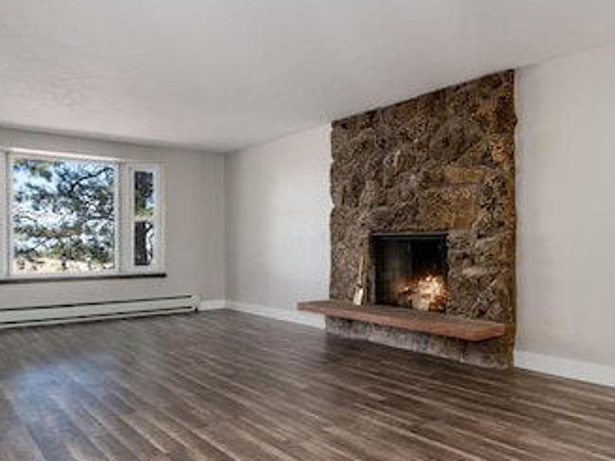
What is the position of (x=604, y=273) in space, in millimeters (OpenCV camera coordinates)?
(2174, 315, 3526)

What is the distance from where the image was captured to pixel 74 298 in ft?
24.1

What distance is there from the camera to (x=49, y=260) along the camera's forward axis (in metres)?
7.34

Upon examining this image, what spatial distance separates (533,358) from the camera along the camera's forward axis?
3.94 meters

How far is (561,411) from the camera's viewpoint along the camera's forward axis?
2961 millimetres

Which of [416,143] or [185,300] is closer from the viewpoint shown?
[416,143]

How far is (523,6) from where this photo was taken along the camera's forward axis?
303 cm

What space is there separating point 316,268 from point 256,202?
5.80ft

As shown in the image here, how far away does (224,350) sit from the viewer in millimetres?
5073

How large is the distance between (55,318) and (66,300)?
31cm

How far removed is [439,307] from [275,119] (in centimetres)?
288

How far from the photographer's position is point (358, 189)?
18.8 ft

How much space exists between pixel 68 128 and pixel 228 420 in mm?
5010

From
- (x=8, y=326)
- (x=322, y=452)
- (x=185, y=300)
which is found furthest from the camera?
(x=185, y=300)

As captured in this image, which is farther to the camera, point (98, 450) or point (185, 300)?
point (185, 300)

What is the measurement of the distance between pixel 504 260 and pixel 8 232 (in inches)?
237

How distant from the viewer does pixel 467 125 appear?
446 centimetres

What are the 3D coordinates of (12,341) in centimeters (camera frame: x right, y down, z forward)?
(-302, 118, 588)

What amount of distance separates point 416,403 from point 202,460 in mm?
1410

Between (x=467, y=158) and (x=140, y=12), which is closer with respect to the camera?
(x=140, y=12)

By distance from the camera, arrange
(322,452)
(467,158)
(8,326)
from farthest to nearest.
1. (8,326)
2. (467,158)
3. (322,452)

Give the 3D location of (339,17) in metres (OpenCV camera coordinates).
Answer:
(0.22, -1.32, 3.33)

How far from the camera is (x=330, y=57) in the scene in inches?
159
